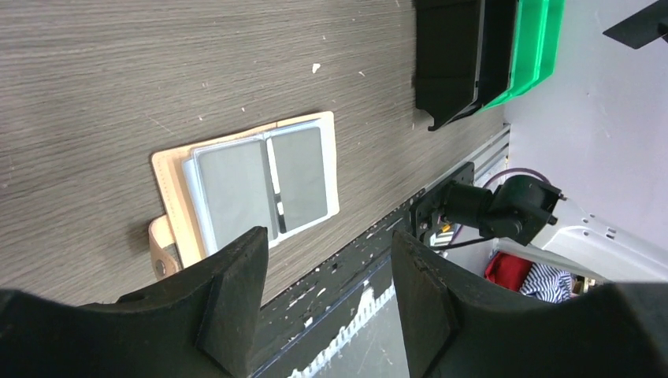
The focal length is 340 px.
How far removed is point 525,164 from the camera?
74.1 centimetres

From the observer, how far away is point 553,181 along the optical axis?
2.347 feet

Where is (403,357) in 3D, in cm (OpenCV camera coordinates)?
(11.4, 27.1, 55.4)

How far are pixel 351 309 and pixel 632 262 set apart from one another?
0.327m

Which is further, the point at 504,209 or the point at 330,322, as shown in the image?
the point at 504,209

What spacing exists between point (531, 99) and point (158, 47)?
701 millimetres

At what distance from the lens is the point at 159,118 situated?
0.212 m

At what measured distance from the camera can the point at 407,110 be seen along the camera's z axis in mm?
419

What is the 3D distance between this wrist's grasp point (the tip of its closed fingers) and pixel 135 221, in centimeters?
13.8

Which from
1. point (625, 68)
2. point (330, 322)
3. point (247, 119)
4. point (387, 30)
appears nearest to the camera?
point (247, 119)

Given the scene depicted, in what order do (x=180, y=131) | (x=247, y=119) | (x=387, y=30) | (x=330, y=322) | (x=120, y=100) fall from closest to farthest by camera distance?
(x=120, y=100) < (x=180, y=131) < (x=247, y=119) < (x=387, y=30) < (x=330, y=322)

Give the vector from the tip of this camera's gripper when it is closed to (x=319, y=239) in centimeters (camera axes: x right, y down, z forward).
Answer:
(-1.2, 3.1, 19.8)

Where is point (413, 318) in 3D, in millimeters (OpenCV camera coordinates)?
(24, 39, 104)

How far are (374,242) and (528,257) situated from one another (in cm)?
53.4

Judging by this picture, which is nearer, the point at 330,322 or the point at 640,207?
the point at 330,322

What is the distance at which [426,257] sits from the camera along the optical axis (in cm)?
10.3

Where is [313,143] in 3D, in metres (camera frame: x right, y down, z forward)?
(-0.018, -0.041, 0.295)

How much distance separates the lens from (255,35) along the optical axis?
9.78 inches

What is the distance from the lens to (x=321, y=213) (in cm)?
32.2

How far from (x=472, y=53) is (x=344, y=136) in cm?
16.7

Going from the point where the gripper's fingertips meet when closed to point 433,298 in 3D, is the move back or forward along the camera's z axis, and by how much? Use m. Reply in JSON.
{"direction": "back", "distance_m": 0.066}

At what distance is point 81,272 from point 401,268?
0.189 m

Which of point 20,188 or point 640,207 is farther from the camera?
point 640,207

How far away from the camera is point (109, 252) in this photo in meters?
0.206

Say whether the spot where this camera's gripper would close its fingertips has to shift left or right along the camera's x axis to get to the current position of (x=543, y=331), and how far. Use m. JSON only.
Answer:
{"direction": "right", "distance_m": 0.031}

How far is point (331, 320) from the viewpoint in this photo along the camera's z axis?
0.385m
